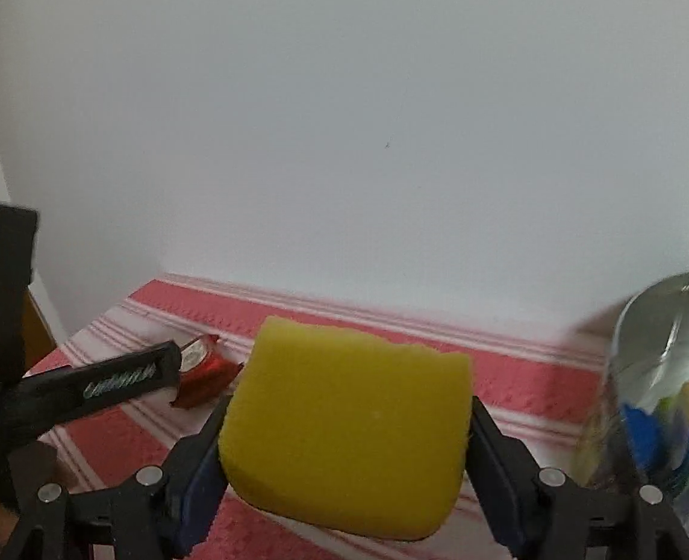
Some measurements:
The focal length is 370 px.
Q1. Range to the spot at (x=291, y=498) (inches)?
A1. Roughly 3.1 inches from the viewpoint.

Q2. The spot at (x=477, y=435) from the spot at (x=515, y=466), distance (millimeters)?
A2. My estimate is 16 millimeters.

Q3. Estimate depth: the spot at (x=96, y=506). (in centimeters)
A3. It's 6.0 centimeters away.

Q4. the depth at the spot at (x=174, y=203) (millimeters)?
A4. Maybe 506 millimeters.

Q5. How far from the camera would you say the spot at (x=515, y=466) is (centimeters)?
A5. The camera is 7.5 centimeters from the spot at (x=515, y=466).

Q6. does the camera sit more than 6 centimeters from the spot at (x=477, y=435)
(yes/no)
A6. yes

